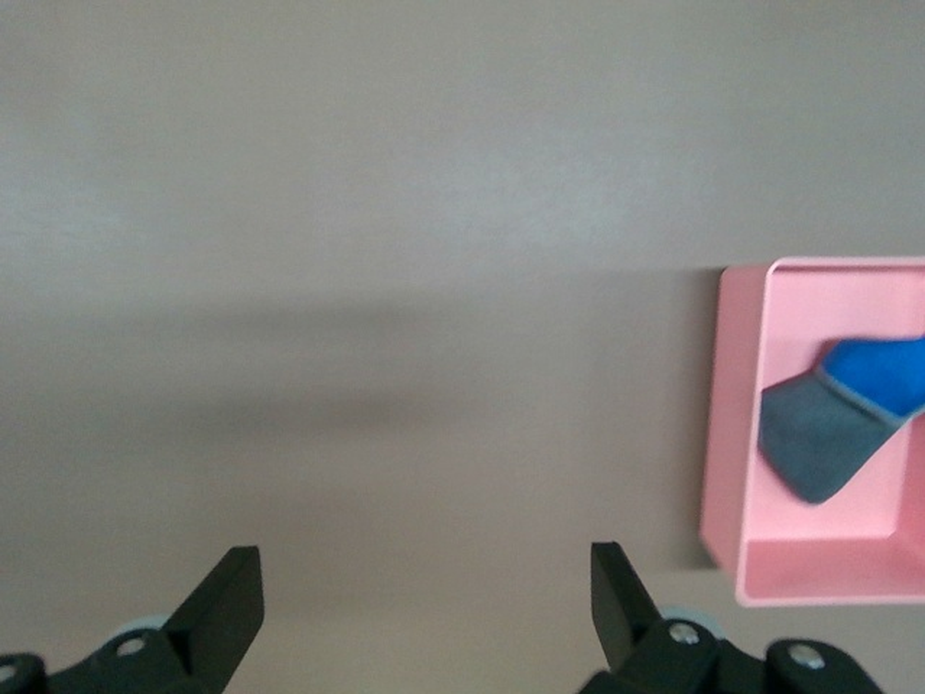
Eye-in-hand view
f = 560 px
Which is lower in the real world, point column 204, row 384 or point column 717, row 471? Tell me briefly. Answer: It's point column 204, row 384.
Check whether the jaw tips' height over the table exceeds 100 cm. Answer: no
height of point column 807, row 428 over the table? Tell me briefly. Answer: It's 3.9 cm up.
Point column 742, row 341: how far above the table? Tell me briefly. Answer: Its height is 5.5 cm.
